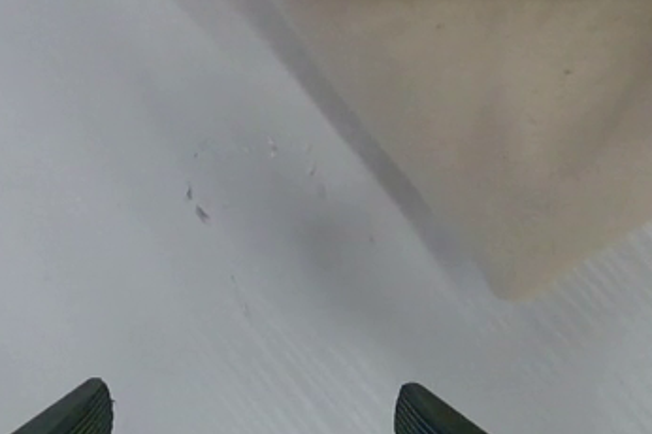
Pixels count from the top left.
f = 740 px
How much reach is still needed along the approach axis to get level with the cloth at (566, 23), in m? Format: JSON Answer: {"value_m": 0.075}
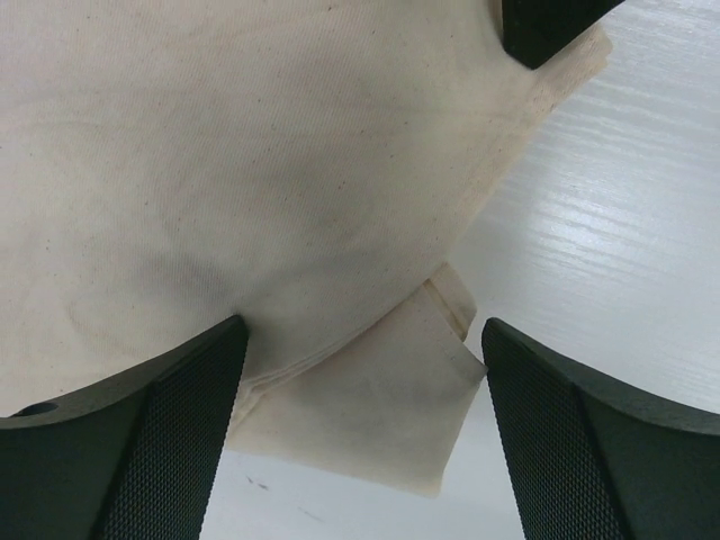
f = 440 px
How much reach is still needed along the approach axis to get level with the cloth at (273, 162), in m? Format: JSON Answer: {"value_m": 0.031}
